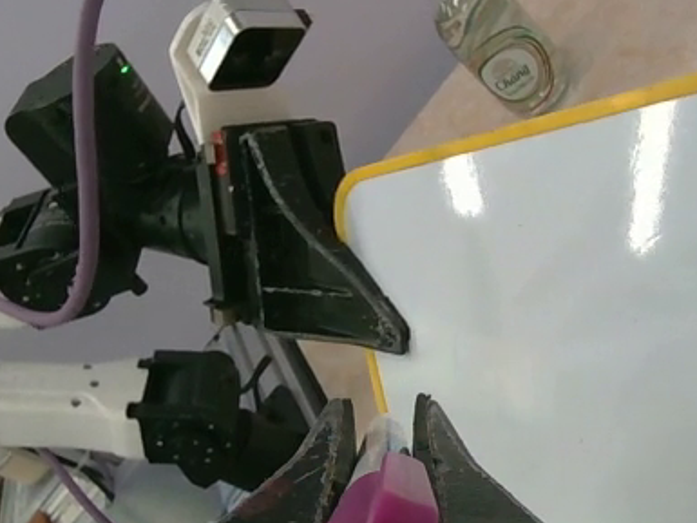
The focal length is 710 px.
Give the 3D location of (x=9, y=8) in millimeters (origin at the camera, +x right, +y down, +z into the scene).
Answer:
(-316, -237, 711)

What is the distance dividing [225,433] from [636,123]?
393 mm

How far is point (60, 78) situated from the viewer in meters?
0.38

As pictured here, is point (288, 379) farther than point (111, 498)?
No

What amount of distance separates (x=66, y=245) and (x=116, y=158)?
0.07 m

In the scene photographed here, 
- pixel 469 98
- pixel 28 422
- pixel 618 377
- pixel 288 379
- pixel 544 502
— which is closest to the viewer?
pixel 618 377

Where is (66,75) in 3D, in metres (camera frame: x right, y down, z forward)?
(-0.140, -0.092, 0.373)

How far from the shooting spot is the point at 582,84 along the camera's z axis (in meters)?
0.61

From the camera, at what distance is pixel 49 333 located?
0.83m

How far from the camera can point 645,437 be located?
0.781 ft

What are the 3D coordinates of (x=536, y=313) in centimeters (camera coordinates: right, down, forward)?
(7.4, 2.1, 27.3)

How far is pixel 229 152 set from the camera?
337 millimetres

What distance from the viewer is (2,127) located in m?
0.75

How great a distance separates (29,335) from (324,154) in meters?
0.60

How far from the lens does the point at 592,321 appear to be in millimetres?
255

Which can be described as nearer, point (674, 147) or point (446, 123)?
point (674, 147)

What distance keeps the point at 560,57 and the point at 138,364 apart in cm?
45.6

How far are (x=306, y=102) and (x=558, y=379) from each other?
61.4 cm

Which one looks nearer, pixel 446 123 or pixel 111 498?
pixel 446 123

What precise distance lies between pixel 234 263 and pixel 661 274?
0.21 m

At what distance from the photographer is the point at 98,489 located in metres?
0.90

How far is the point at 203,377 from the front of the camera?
0.55m

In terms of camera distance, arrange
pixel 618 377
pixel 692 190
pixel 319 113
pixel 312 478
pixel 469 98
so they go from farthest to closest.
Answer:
pixel 319 113, pixel 469 98, pixel 618 377, pixel 692 190, pixel 312 478
